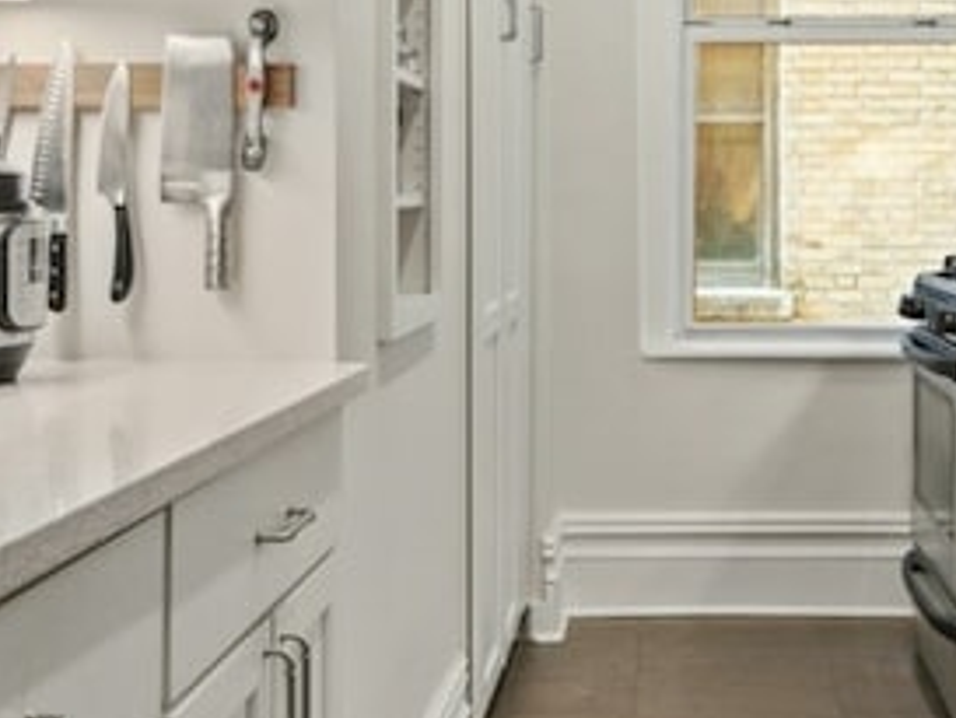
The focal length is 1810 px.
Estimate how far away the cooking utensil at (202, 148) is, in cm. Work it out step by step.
Edges: (207, 36), (207, 292)
Physical size ≈ 30.1 cm
Size in the image = 292 - 36 = 256 px
Depth = focal length × physical size / size in the image = 1810 × 30.1 / 256 = 212.8 cm
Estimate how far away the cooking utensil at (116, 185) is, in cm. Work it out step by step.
Edges: (110, 73), (121, 307)
Physical size ≈ 28.0 cm
Size in the image = √((121 - 110)² + (307 - 73)²) = 234 px
Depth = focal length × physical size / size in the image = 1810 × 28.0 / 234 = 216.6 cm
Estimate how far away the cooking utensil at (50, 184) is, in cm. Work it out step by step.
Edges: (59, 56), (50, 318)
Physical size ≈ 30.0 cm
Size in the image = √((59 - 50)² + (318 - 56)²) = 262 px
Depth = focal length × physical size / size in the image = 1810 × 30.0 / 262 = 207.3 cm
